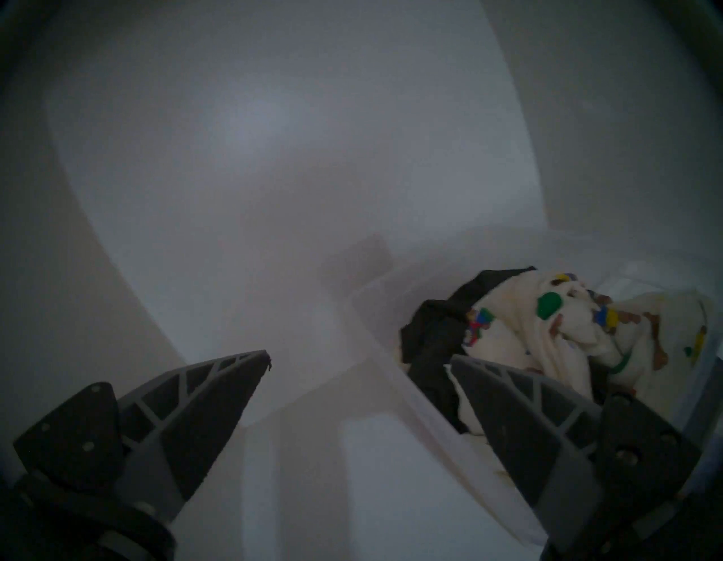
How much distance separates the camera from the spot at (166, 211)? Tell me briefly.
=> Somewhere near 44.8 centimetres.
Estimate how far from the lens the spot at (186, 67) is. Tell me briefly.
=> Its depth is about 40.1 centimetres.
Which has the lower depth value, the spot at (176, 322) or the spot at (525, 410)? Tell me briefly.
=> The spot at (525, 410) is closer.
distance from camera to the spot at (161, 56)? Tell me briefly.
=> 38.0 centimetres, roughly.
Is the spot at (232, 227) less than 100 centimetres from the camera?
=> Yes
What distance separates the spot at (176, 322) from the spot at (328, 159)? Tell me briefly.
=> I'd say 43.2 centimetres.
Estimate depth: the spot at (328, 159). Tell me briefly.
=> The camera is 52.3 centimetres from the spot at (328, 159).
